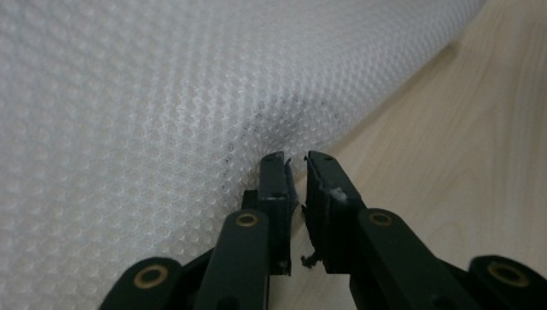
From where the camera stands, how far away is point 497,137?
0.148 m

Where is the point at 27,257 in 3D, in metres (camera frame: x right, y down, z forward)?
(-0.079, 0.033, 0.090)

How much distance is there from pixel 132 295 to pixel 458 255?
125 mm

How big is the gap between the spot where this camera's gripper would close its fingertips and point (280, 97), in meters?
0.030

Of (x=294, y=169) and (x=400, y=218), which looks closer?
(x=400, y=218)

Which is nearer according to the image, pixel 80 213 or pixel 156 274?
pixel 156 274

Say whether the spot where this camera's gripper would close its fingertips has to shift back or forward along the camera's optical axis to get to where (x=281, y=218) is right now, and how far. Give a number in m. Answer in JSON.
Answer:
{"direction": "back", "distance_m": 0.037}

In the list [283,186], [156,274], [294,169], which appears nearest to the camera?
[156,274]

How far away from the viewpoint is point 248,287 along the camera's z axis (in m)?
0.049

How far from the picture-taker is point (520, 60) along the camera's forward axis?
180 mm

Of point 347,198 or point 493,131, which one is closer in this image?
point 347,198

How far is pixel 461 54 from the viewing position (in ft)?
0.568

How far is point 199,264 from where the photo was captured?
2.44 inches

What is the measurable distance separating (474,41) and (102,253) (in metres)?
0.233

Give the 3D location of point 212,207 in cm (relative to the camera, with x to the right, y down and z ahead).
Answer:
(-2.0, 1.7, 9.3)

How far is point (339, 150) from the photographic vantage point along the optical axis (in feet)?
0.399

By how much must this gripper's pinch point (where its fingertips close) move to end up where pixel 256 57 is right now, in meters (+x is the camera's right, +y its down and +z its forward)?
(-0.017, -0.044, 0.009)

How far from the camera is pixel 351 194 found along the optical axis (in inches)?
2.88

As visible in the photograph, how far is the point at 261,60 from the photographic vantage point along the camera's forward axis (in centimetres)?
12.1

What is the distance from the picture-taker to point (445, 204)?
127mm

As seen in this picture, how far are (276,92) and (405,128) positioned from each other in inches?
2.75

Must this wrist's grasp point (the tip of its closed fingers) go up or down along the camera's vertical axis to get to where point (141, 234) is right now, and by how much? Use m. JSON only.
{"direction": "down", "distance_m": 0.023}

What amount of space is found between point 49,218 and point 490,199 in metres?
0.183

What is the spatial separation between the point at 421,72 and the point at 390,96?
0.102 ft

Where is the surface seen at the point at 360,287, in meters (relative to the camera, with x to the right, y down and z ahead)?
(0.021, 0.032, 0.068)

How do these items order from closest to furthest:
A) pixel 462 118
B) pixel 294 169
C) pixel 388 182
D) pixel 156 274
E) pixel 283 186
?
1. pixel 156 274
2. pixel 283 186
3. pixel 294 169
4. pixel 388 182
5. pixel 462 118

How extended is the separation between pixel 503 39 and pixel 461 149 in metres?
0.106
